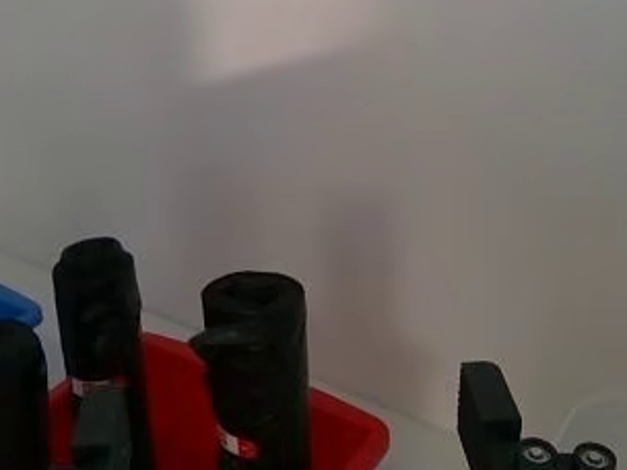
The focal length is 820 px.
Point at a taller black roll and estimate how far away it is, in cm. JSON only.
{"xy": [248, 345], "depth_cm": 35.4}
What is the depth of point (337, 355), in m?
0.555
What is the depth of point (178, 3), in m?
0.539
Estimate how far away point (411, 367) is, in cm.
52.2
